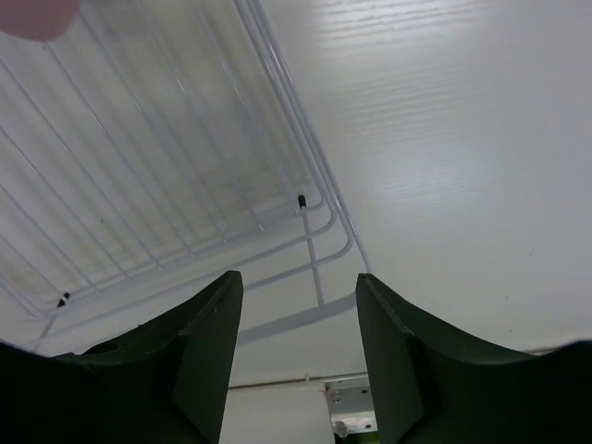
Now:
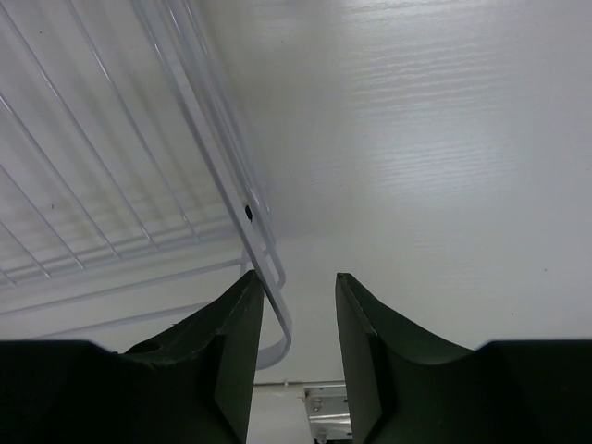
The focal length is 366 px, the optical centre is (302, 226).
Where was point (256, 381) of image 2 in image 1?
[278, 378]
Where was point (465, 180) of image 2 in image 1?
[456, 179]
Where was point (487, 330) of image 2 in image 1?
[485, 312]
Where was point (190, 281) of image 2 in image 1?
hidden
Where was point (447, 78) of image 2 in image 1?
[434, 95]
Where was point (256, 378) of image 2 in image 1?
[279, 376]
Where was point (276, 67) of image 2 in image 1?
[296, 93]
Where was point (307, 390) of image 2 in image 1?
[327, 384]
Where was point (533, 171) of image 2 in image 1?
[510, 167]
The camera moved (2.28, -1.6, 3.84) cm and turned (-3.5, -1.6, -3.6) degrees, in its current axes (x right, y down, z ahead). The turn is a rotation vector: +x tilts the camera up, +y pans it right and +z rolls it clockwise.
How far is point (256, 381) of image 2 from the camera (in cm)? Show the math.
Same point in image 1: (278, 378)
Lens distortion: small
Without the rotation = (278, 378) rotated by (3.5, 1.6, 3.6) degrees = (280, 351)
Disparity in y = 351 - 381 = -30 px
Pixels from centre = 351 - 226 = 125 px
Depth = (focal length * move down - pixels from centre * move ahead) / disparity = (366 * (-1.6) - 125 * 3.84) / (-30) = (-585.6 - 480) / (-30) = -1065.6 / (-30) = 35.5 cm
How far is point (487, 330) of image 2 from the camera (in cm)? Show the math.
Same point in image 1: (485, 312)
Lens distortion: small
Without the rotation = (485, 312) rotated by (3.5, 1.6, 3.6) degrees = (490, 301)
Disparity in y = 301 - 330 = -29 px
Pixels from centre = 301 - 226 = 75 px
Depth = (focal length * move down - pixels from centre * move ahead) / disparity = (366 * (-1.6) - 75 * 3.84) / (-29) = (-585.6 - 288) / (-29) = -873.6 / (-29) = 30.1 cm
